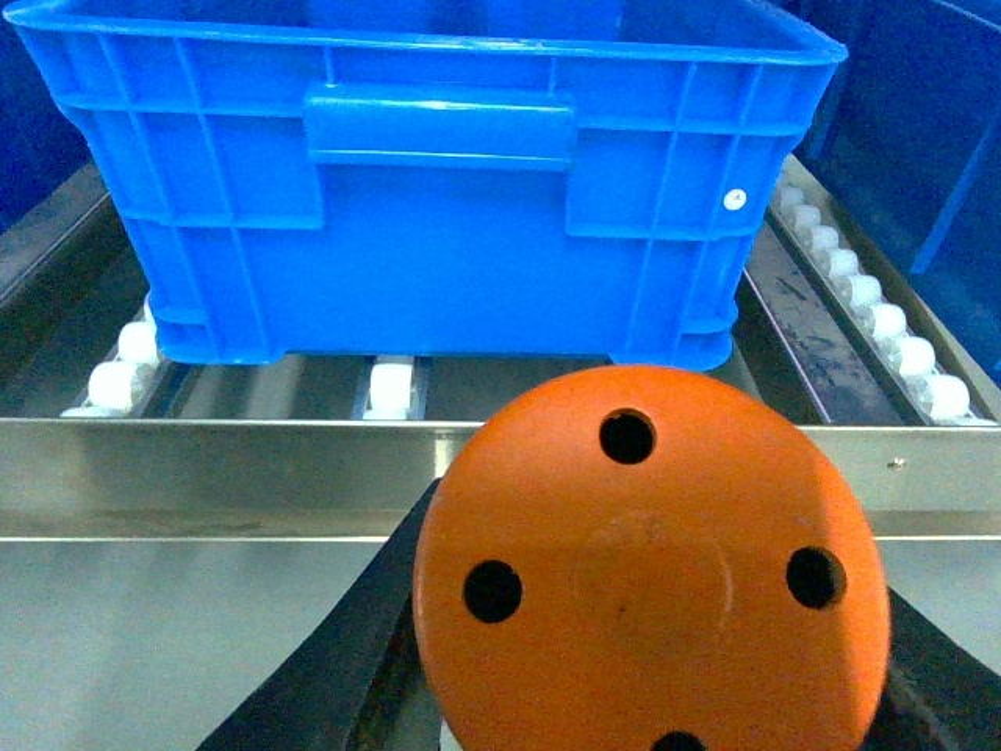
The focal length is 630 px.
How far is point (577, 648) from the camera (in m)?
0.06
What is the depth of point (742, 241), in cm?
29.3
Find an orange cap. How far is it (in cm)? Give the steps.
Location: (649, 571)
Endpoints: (415, 558), (879, 558)
Size in pixels = 879 − 415 = 464 px
Actual size ≈ 4.9 cm
Depth = focal length × actual size / size in pixels = 630 × 4.9 / 464 = 6.7 cm
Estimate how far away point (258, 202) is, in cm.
27.0
